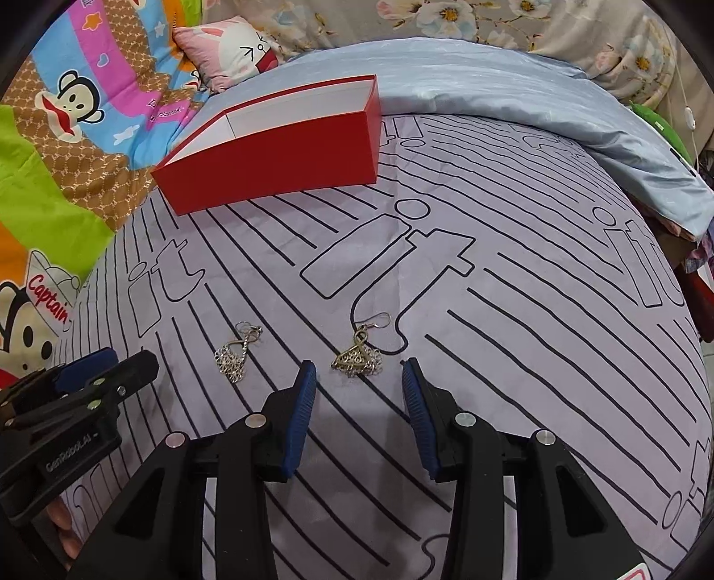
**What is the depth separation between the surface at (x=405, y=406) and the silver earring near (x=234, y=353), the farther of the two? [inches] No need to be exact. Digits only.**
1

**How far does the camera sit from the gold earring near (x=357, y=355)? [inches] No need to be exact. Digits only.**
5

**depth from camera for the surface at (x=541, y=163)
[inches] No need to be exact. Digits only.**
8

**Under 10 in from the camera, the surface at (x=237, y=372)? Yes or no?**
yes

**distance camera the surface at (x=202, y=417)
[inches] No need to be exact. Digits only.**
5

